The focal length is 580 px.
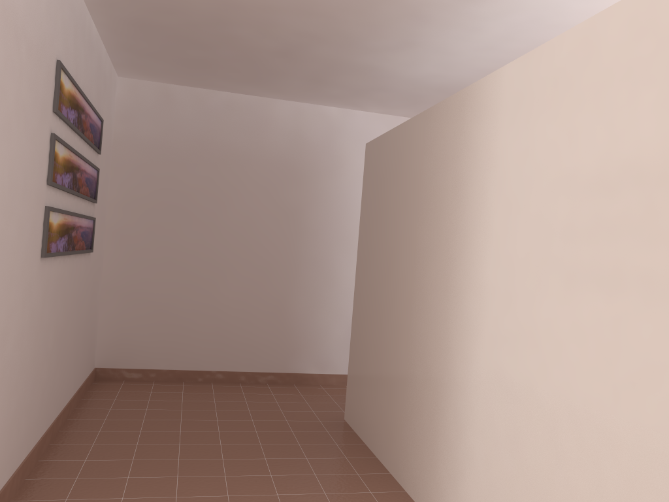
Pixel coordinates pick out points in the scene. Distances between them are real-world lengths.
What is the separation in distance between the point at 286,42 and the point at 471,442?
2.62 m

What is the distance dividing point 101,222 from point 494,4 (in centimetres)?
323

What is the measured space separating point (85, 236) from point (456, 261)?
8.29ft

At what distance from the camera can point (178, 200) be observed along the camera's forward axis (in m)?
4.89

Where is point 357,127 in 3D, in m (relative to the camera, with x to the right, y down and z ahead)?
(0.21, -1.12, 5.26)

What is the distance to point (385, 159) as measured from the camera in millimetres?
3734

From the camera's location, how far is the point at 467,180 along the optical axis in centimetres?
257

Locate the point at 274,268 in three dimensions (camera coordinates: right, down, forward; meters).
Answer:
(-0.53, 0.16, 5.10)

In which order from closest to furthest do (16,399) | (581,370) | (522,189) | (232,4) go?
(581,370), (522,189), (16,399), (232,4)

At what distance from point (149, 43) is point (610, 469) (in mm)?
3642

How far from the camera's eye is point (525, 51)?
3.50 m

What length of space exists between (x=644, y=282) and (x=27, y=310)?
2453mm

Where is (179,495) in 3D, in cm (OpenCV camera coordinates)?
(-73, 115, 273)

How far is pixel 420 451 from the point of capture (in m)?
2.84

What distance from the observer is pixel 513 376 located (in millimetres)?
2098

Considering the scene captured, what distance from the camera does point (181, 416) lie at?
13.0ft

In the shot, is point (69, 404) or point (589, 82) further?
point (69, 404)

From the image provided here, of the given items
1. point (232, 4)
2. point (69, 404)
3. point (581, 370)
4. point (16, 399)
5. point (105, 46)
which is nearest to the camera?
point (581, 370)

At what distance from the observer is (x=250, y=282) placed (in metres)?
5.05

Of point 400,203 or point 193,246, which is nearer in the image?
point 400,203

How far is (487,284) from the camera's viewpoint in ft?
7.64

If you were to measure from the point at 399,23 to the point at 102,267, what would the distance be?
307 cm

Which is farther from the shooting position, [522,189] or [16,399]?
[16,399]
